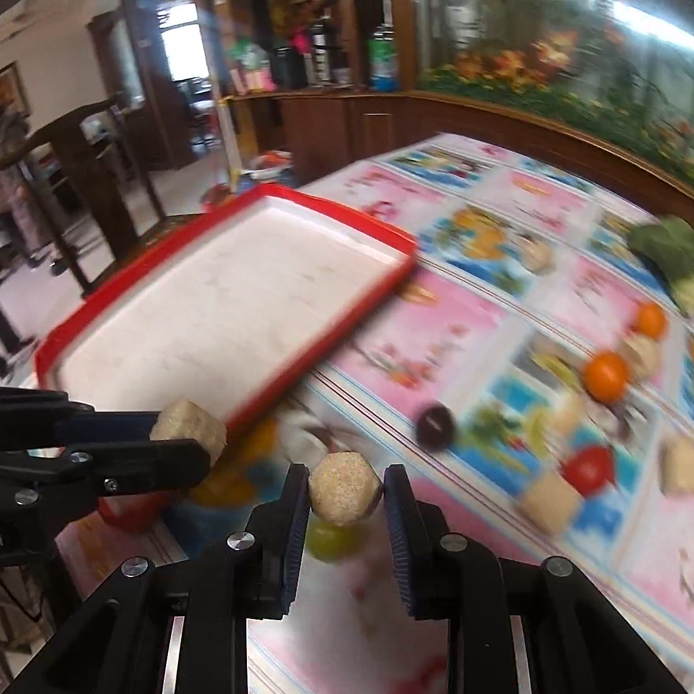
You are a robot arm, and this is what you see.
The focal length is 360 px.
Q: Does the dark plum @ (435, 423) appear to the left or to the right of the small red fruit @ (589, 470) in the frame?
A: Left.
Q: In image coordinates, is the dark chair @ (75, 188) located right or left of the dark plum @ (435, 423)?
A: Left.
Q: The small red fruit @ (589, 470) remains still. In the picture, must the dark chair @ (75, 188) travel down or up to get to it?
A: Down.
